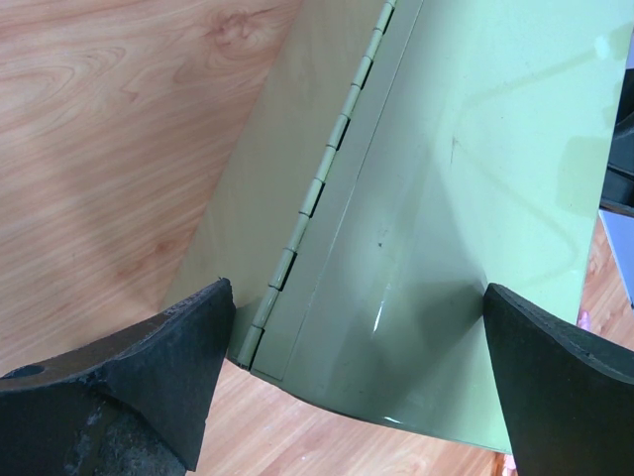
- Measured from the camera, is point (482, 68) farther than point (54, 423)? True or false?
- true
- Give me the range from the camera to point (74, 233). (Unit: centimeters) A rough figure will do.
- 26 cm
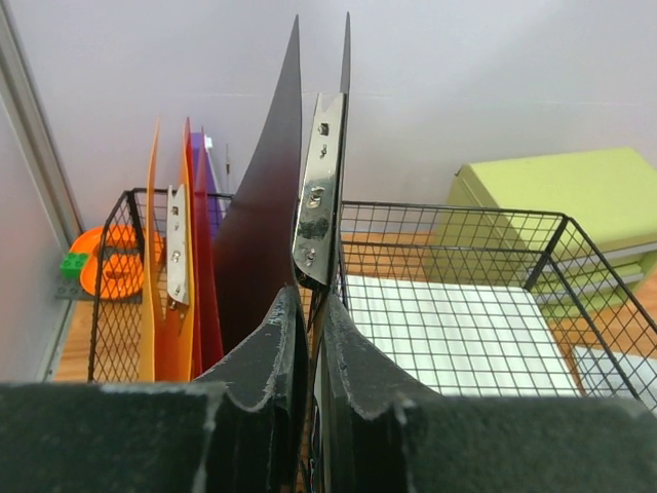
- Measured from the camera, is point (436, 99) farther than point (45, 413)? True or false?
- true
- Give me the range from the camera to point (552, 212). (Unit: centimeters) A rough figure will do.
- 52 cm
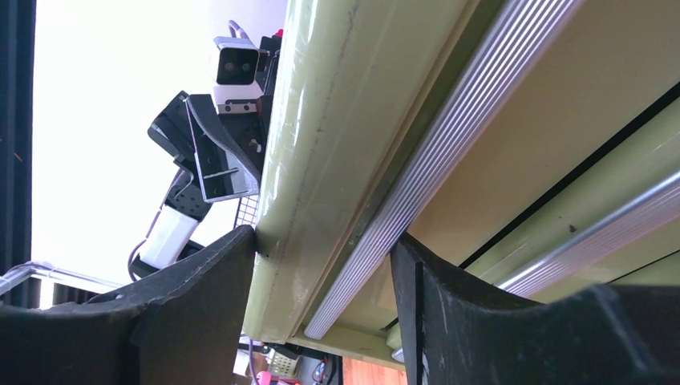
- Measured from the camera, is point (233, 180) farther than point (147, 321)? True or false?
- true
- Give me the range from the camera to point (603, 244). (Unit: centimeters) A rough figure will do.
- 13 cm
